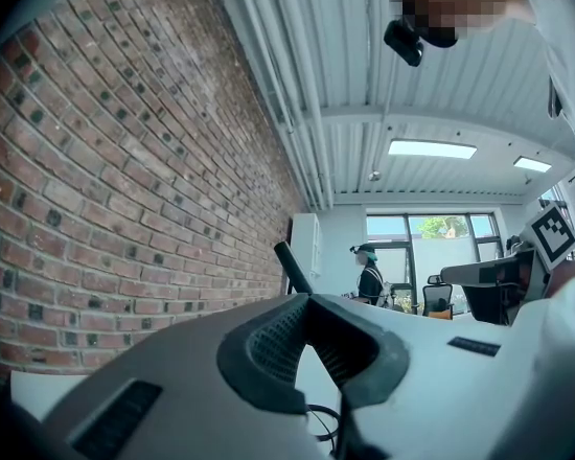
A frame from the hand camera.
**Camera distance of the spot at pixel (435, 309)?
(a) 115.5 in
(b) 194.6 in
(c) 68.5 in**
c

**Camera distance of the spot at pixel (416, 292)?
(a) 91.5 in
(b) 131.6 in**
a

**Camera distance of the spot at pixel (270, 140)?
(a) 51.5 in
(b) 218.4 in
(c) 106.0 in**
a

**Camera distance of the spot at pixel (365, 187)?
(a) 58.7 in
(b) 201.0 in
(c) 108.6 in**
c

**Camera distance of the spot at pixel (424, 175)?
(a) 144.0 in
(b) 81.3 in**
b

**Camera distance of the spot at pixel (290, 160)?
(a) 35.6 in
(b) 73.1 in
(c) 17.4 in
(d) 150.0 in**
b

